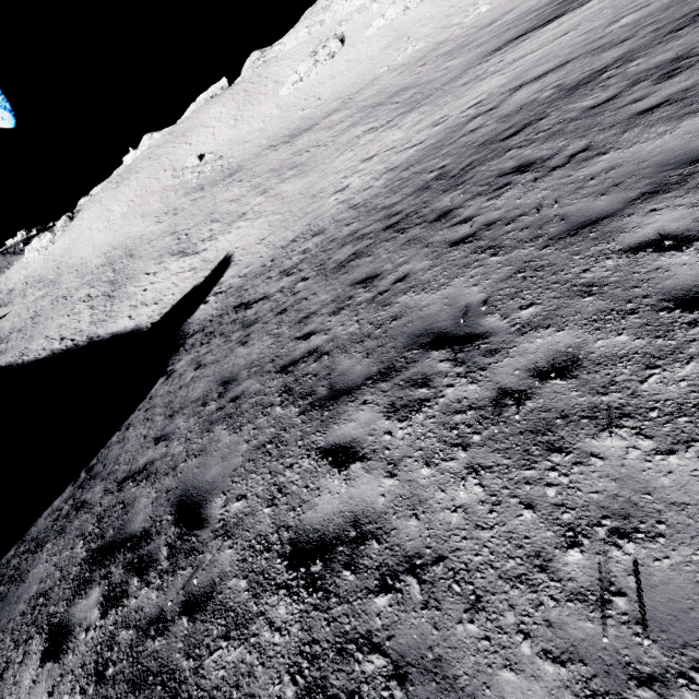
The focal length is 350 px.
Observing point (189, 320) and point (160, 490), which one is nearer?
point (160, 490)

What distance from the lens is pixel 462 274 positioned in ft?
18.3

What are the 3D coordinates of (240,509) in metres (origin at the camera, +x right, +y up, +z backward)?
(-1.30, -1.91, -4.18)

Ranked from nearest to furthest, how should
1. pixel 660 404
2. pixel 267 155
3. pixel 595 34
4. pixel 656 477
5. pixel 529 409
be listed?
pixel 656 477 < pixel 660 404 < pixel 529 409 < pixel 595 34 < pixel 267 155

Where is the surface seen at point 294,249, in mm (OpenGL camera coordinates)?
(-2929, 5308, -18562)

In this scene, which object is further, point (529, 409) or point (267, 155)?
point (267, 155)

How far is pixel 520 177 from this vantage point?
24.4 feet

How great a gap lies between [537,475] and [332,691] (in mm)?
2018

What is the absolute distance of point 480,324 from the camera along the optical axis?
430 cm

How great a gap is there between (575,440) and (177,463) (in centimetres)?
619

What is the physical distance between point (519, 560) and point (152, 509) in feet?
17.5

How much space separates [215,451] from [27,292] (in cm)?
7144

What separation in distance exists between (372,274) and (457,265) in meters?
2.58

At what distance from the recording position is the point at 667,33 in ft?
29.3

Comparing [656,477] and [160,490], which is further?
[160,490]

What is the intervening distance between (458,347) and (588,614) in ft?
8.92

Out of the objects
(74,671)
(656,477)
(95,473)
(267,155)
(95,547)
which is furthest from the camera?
(267,155)

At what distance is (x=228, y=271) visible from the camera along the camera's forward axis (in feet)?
84.0

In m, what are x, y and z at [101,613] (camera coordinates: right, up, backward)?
(-2.92, -3.10, -4.11)

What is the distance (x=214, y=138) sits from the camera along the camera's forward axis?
58750 millimetres

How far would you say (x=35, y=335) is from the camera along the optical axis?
3628 cm

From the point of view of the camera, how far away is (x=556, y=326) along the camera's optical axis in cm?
361

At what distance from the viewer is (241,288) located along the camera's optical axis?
65.4ft
